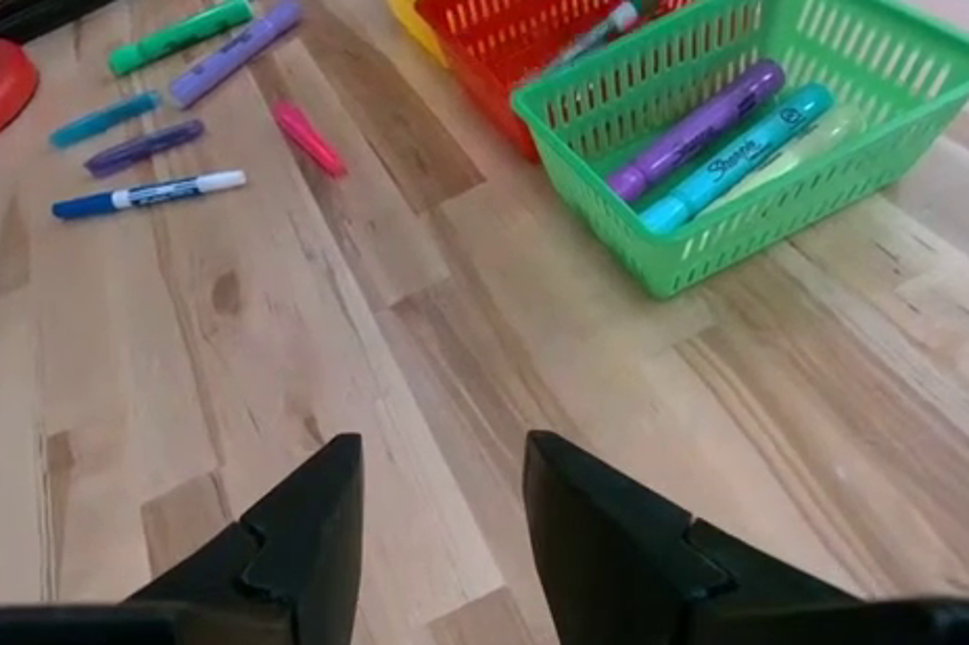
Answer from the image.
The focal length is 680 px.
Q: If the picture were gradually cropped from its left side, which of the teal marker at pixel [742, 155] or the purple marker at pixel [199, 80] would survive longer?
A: the teal marker
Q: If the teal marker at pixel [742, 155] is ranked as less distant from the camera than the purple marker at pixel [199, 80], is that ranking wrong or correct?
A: correct
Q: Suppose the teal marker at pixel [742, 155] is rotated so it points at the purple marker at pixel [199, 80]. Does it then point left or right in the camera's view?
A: left
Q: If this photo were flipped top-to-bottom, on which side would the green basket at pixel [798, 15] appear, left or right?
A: right
